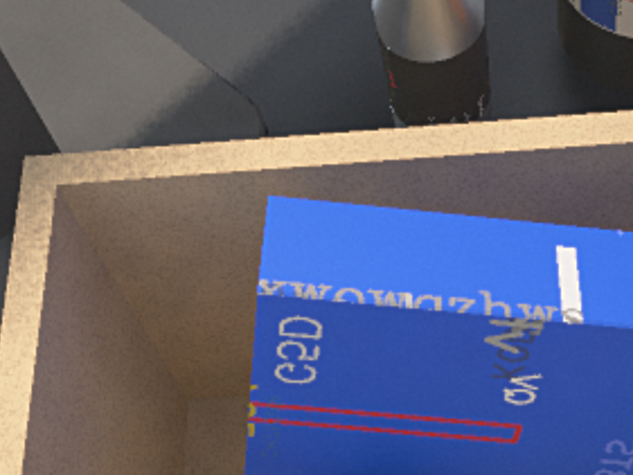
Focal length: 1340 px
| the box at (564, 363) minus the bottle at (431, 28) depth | -7.2 inches. |
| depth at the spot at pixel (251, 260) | 18.0 inches. |
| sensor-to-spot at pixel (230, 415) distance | 21.8 inches. |
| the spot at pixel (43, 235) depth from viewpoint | 16.1 inches. |
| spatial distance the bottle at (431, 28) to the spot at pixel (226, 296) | 5.6 inches. |
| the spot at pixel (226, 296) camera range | 18.9 inches. |
